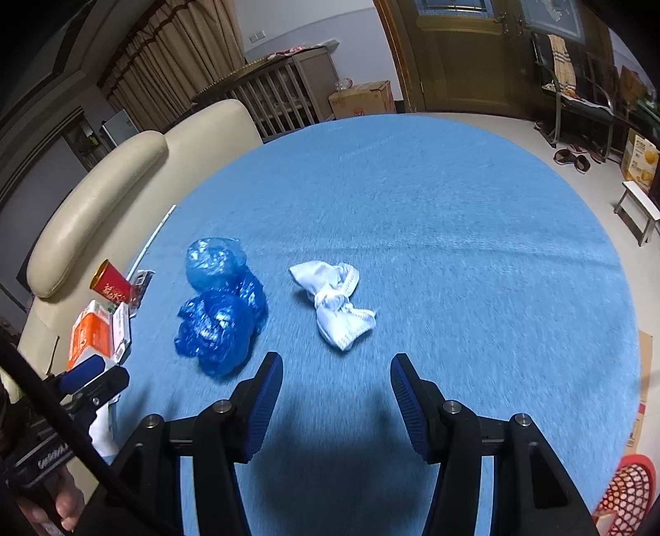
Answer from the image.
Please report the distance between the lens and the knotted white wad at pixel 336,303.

184 mm

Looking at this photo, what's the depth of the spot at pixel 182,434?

63 mm

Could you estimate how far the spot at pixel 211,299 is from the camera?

184 mm

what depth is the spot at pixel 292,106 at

1528 mm

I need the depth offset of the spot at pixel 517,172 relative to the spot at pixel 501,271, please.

59 mm

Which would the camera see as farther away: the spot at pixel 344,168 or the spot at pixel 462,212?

the spot at pixel 344,168

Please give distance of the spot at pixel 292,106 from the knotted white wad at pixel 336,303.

1968 mm

